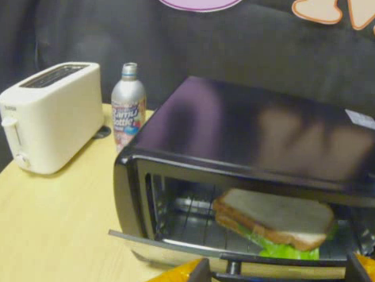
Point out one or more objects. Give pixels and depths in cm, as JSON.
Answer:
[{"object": "sandwich", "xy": [276, 221], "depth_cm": 23.1}]

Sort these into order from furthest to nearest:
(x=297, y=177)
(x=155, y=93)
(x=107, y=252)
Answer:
(x=155, y=93) → (x=107, y=252) → (x=297, y=177)

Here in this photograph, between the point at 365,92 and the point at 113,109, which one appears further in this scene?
the point at 365,92

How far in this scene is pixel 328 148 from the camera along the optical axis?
21.4 cm

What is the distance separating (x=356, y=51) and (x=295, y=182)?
0.525 metres

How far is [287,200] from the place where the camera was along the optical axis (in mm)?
254

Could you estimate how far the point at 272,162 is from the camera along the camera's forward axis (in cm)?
18.6

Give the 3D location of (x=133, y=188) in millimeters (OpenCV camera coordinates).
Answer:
(-43, 40, 195)

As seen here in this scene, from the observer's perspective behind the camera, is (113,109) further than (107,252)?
Yes

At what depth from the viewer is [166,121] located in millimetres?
233

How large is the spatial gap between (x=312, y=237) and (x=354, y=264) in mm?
108

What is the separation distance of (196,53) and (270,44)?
18.4cm

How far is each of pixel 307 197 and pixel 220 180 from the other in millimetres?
64

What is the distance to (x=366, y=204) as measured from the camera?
159 millimetres

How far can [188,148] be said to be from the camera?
19.5 cm

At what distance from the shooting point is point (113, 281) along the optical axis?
261 millimetres

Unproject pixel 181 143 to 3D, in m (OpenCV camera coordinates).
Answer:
(-0.005, 0.002, 0.201)

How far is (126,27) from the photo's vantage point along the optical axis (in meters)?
0.631
